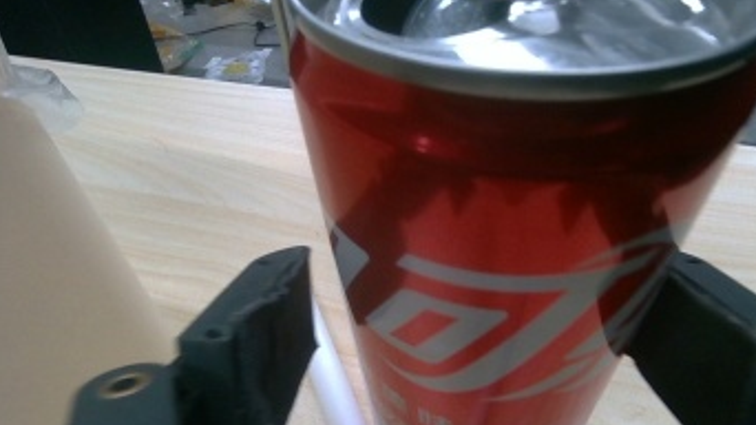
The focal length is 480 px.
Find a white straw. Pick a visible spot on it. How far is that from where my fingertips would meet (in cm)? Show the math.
Where the fingertips would meet: pixel (463, 278), depth ≈ 11.2 cm
White straw: pixel (343, 419), depth ≈ 16.9 cm
Forward = object depth − fingertip depth = 16.9 − 11.2 = 5.7 cm
Right of the fingertips ≈ -3.8 cm
Down from the fingertips ≈ 5.4 cm
Straight-line distance = √(forward² + right² + down²) = √(5.7² + (-3.8)² + 5.4²) = 8.7 cm
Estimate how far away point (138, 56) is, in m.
1.305
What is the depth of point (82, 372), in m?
0.127
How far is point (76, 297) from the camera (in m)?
0.121
